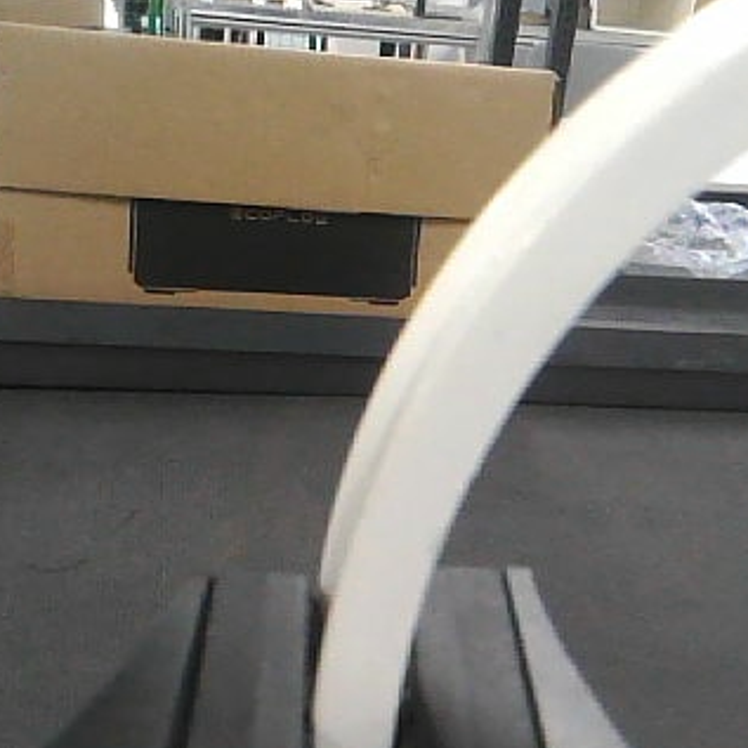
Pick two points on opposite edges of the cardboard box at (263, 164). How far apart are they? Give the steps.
Real size: about 21.4 cm
Edges: (252, 306), (272, 50)
Apparent size = sqrt((272 - 252)^2 + (306 - 50)^2) = 257 px
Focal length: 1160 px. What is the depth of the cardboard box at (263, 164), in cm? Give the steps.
Depth = focal length * real size / apparent size = 1160 * 21.4 / 257 = 96.6 cm
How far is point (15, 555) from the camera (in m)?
0.735
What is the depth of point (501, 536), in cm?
81.2
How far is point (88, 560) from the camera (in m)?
0.736
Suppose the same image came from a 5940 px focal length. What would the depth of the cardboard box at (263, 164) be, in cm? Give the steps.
Depth = focal length * real size / apparent size = 5940 * 21.4 / 257 = 494.6 cm
